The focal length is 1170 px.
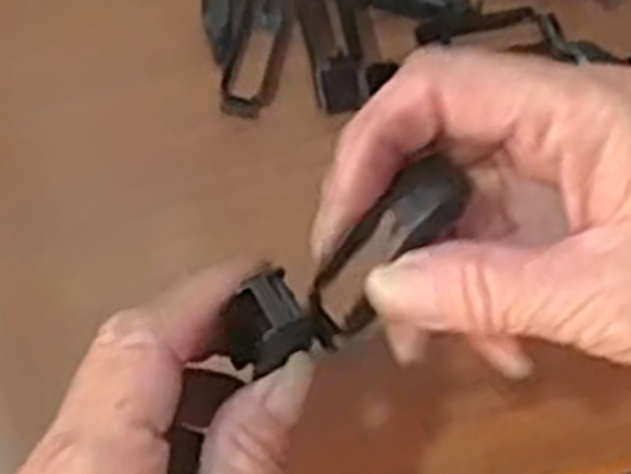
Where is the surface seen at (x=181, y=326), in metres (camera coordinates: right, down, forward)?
(-0.032, 0.021, 0.278)

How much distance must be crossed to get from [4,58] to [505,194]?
22.6cm

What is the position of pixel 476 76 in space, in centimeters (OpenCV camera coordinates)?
(3.6, -3.6, 26.7)

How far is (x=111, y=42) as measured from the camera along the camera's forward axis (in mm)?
447

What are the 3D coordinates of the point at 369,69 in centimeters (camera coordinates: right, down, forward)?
(2.0, -6.2, 43.6)

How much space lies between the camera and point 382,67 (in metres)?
0.438

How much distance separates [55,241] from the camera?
41.6cm

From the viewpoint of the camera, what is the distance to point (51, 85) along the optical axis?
1.438ft

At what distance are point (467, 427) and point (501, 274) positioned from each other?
5.77 inches

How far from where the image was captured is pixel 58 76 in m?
0.440

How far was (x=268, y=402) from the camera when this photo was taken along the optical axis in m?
0.289

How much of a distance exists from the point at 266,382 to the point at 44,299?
0.147 metres

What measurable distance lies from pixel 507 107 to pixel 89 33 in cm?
22.8

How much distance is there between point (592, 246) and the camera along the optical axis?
267 mm

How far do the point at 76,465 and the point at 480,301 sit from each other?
98mm

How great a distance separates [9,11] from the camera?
0.452m

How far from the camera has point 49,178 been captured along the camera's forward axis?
0.424m
